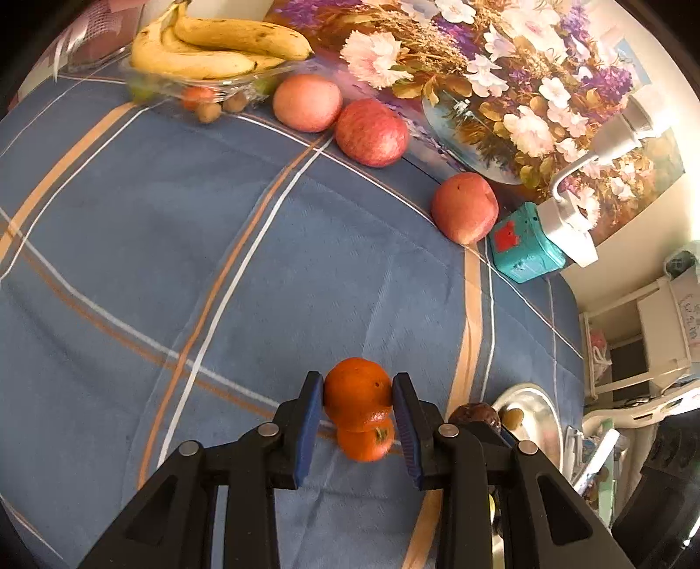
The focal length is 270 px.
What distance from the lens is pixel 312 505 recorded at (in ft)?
0.450

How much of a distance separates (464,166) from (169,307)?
34.8 cm

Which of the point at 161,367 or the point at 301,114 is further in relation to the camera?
the point at 301,114

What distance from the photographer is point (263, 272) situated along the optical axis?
0.173 metres

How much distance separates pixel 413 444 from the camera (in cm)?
7.4

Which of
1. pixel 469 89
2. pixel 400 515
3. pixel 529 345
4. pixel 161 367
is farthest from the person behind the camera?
pixel 529 345

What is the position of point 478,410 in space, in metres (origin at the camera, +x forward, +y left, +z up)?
(0.129, -0.069, -0.057)

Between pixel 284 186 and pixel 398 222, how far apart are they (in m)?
0.111

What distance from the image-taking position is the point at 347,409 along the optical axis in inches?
4.38

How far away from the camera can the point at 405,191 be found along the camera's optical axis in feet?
0.888

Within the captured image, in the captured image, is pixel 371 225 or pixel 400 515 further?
pixel 371 225

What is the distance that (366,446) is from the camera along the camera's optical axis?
14.3 cm

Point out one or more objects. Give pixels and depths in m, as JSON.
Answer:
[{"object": "small orange", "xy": [357, 388], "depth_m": 0.113}, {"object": "blue checked cloth", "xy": [175, 263], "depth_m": 0.145}]

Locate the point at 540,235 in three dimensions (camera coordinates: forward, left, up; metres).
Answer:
(0.251, -0.218, 0.084)

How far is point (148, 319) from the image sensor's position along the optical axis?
12.8cm

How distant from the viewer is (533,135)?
221 millimetres

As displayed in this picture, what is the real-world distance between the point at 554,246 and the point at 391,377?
260mm

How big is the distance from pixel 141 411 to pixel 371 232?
0.711 ft
